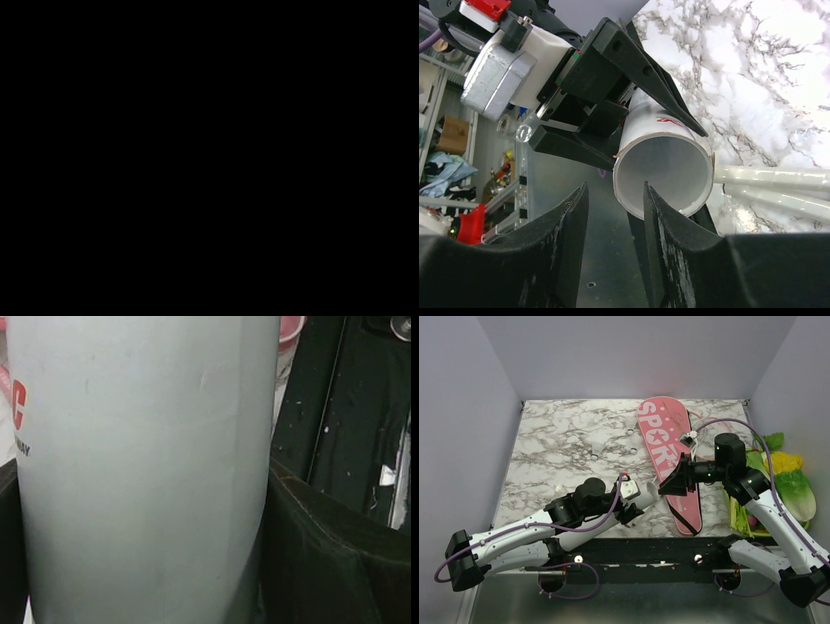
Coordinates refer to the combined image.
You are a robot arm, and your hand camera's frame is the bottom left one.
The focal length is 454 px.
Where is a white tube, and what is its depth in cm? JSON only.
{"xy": [142, 422], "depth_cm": 8.4}
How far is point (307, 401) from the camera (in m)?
0.360
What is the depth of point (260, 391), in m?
0.094
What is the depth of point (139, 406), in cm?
8.3
